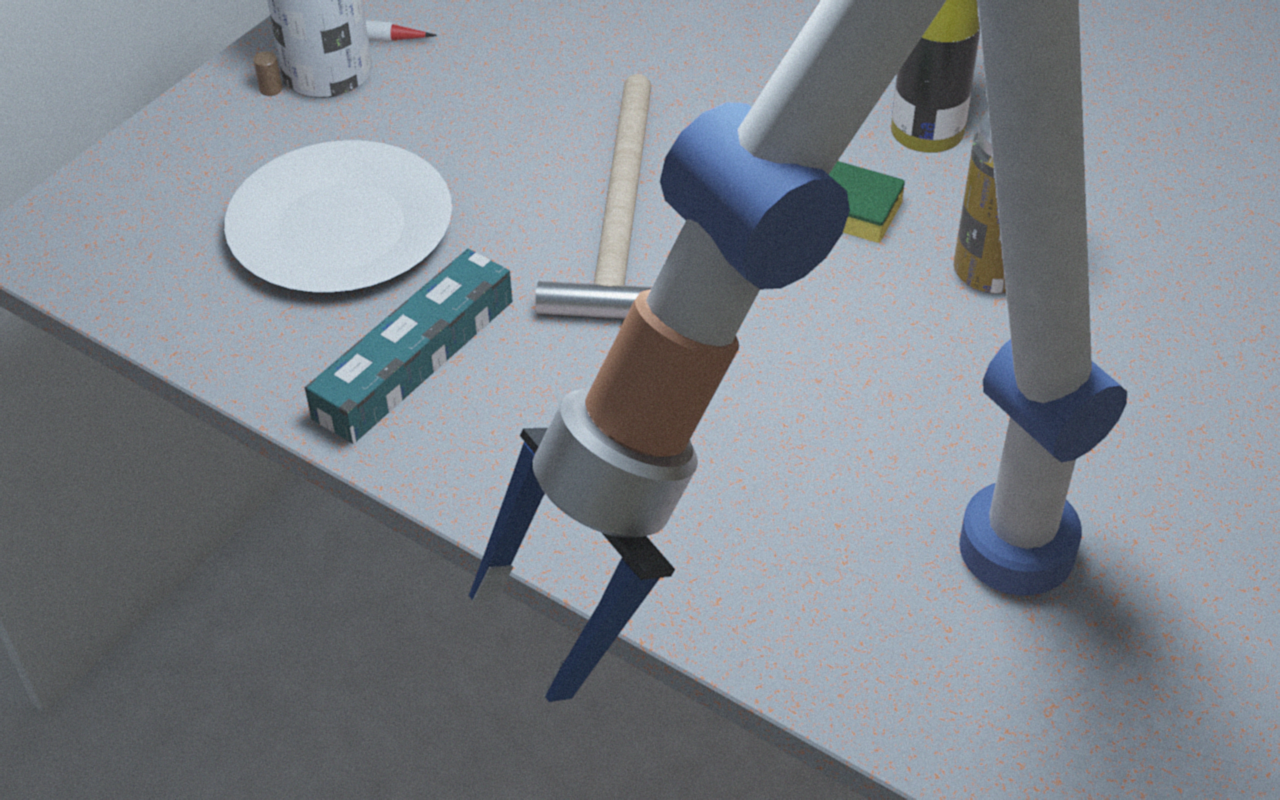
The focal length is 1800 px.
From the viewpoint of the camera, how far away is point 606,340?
4.634ft

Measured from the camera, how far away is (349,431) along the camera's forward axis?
4.369 feet

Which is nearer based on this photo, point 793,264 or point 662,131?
point 793,264

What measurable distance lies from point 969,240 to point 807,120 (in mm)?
633

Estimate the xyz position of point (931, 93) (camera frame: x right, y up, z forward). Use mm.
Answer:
(245, 258, 1514)

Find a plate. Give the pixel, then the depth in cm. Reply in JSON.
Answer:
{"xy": [338, 216], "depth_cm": 150.8}

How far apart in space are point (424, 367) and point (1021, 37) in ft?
2.11

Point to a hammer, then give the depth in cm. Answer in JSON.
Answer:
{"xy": [614, 226], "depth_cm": 146.4}

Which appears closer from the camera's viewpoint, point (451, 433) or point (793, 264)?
point (793, 264)

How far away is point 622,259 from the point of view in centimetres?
144.3

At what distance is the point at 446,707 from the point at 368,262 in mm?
848

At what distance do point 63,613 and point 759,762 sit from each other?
0.84 meters

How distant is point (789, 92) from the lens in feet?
2.65

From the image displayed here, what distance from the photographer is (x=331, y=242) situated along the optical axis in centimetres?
148.6

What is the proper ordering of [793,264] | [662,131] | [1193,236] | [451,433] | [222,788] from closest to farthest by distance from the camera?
[793,264] → [451,433] → [1193,236] → [662,131] → [222,788]

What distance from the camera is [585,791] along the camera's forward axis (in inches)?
82.16

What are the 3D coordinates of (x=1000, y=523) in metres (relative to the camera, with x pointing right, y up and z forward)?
(0.245, -0.084, 1.223)

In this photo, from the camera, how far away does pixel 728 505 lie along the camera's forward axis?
1.30 meters

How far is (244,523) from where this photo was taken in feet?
7.74
